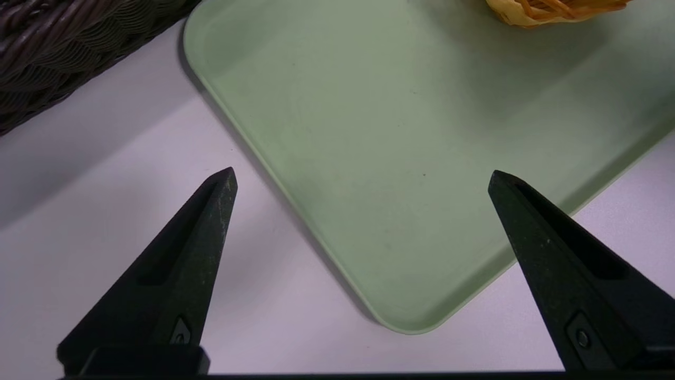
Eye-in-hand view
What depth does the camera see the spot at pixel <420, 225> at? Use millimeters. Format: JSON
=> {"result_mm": 242}
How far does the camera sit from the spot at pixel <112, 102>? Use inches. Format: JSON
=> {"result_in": 8.9}
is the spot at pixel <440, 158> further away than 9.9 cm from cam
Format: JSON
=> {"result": true}
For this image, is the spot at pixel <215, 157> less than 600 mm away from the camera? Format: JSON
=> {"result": true}
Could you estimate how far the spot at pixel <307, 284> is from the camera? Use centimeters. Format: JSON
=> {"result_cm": 23.5}
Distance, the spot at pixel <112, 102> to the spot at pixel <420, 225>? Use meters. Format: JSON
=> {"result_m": 0.227}
